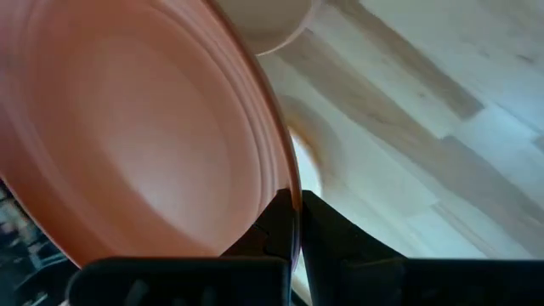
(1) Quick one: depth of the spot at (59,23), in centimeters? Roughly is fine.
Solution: 13 cm
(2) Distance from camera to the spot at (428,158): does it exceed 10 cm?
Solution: yes
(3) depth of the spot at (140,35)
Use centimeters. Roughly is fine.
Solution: 12 cm
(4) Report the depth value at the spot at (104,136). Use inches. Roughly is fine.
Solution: 6 in
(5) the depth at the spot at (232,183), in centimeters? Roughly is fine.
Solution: 14 cm
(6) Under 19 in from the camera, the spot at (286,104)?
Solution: yes
